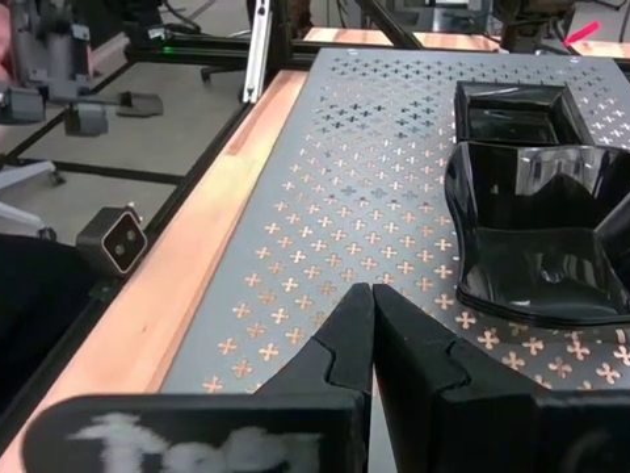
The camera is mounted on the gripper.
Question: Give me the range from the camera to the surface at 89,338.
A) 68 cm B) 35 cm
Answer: B

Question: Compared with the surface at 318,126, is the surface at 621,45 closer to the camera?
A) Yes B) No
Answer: B

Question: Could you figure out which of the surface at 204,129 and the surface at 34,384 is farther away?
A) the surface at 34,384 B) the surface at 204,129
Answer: B

